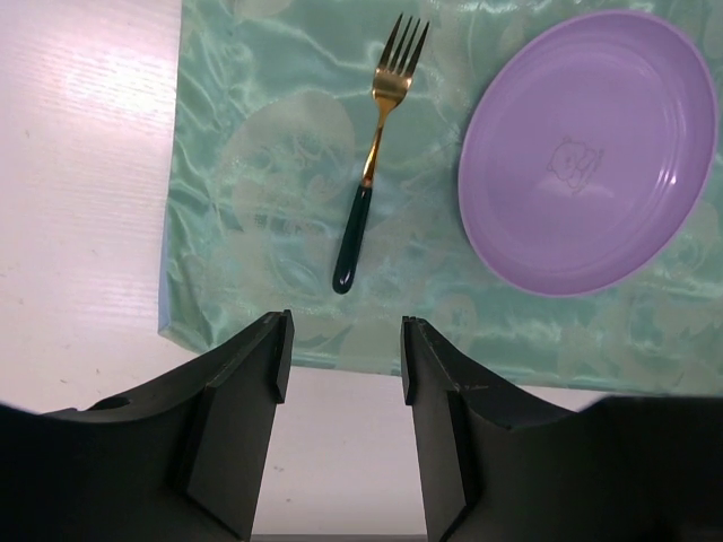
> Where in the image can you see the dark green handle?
(355,232)
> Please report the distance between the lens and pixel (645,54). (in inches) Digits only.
11.9
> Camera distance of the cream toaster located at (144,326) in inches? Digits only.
Can't see any cream toaster.
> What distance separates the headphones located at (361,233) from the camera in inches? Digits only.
Not in the image.
